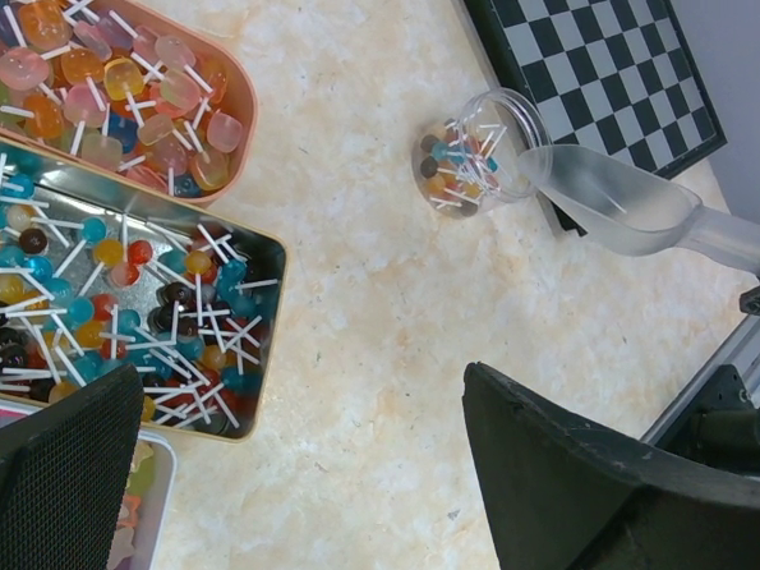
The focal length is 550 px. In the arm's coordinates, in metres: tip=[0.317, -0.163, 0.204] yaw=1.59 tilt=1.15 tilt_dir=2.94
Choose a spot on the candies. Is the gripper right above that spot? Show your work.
Candies: pixel (452, 160)
Spot straight below the gripper: (167, 405)
Error right in the image ~ 0.204 m
Error up in the image ~ 0.186 m
Image right, in the arm's axes = (cos(yaw), sin(yaw)) = (cos(1.59), sin(1.59)) = (-0.019, 1.000)
Image up, in the arm's axes = (-sin(yaw), cos(yaw)) = (-1.000, -0.019)
Move = error right * image right + error up * image up = 0.204 * (-0.019, 1.000) + 0.186 * (-1.000, -0.019) = (-0.190, 0.200) m
Goal = tip + move = (0.317, -0.163) + (-0.190, 0.200) = (0.127, 0.037) m
Length of the move = sqrt((-0.190)**2 + 0.200**2) = 0.276 m
Lined up (within 0.02 m)? 0.276 >= 0.02, so no
